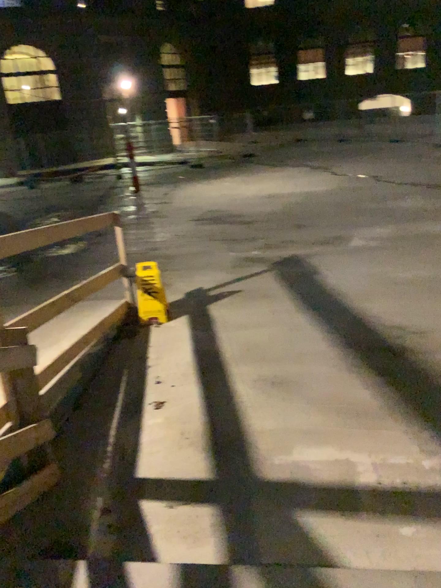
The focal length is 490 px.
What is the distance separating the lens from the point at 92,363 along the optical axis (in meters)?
4.22

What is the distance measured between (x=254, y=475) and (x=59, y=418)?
1561 millimetres

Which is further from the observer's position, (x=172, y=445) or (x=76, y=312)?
(x=76, y=312)

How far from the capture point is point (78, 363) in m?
3.98

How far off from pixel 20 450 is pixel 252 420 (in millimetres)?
1517

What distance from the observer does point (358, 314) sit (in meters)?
4.75

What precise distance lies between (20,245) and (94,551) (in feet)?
6.51

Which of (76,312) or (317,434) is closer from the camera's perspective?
(317,434)

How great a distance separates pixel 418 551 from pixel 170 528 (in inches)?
49.2

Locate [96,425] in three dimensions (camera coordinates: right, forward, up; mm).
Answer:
(-893, 3535, -997)

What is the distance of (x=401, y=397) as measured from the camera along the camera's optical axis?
11.4 feet

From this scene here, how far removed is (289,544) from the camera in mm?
2412

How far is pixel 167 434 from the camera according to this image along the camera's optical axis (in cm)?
339

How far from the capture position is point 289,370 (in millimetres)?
3977

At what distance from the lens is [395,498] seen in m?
2.65

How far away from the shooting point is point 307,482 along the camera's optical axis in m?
2.84

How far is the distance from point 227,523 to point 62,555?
33.6 inches

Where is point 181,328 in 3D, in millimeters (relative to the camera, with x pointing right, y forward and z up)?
(-381, 4879, -410)

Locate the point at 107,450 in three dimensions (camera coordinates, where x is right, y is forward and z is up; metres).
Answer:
(-0.75, 3.28, -1.10)

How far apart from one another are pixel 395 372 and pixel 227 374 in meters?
1.32
